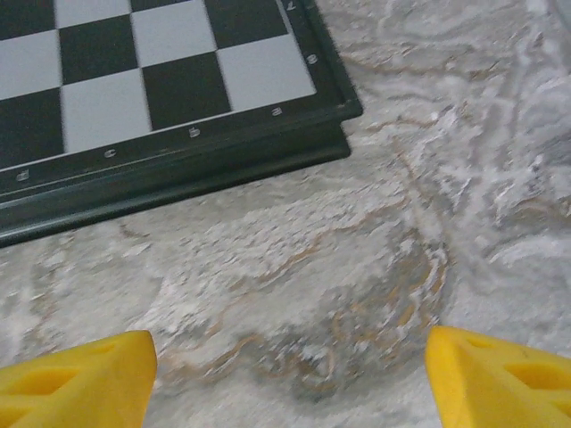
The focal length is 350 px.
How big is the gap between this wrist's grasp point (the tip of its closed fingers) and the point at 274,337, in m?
0.08

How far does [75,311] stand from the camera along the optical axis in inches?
6.82

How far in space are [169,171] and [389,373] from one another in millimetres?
142

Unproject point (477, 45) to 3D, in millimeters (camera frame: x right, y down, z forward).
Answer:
(128, -113, 230)

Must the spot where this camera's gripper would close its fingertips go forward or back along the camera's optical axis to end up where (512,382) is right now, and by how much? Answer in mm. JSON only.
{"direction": "back", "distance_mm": 31}

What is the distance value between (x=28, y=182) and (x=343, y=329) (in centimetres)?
16.0

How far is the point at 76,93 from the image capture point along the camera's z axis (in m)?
0.17

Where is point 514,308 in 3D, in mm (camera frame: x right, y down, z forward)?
(113, 47, 171)

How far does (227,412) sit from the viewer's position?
0.514ft

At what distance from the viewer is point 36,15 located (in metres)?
0.19

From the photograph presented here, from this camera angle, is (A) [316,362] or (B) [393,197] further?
(B) [393,197]

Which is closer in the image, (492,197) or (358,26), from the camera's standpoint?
(492,197)

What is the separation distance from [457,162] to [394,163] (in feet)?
0.12

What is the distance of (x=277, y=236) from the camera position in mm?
186

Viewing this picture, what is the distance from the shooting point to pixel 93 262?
18.2cm

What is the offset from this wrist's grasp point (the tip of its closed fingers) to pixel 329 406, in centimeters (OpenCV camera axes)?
(1.8, 5.2, 6.4)

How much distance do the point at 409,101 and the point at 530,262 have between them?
114 mm

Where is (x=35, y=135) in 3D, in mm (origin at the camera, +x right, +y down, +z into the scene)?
(-119, -37, 163)

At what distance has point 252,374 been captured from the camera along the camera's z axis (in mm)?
162

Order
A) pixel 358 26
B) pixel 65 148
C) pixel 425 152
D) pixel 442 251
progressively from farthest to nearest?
1. pixel 358 26
2. pixel 425 152
3. pixel 442 251
4. pixel 65 148

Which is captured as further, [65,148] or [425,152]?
[425,152]

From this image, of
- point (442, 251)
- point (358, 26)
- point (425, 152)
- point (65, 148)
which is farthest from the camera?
point (358, 26)

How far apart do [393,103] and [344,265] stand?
10.7 cm

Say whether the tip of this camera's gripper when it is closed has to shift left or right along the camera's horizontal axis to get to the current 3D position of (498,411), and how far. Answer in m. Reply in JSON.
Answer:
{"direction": "right", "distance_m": 0.038}

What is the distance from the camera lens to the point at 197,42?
181 millimetres

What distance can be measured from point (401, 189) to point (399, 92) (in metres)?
0.07

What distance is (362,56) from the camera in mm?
228
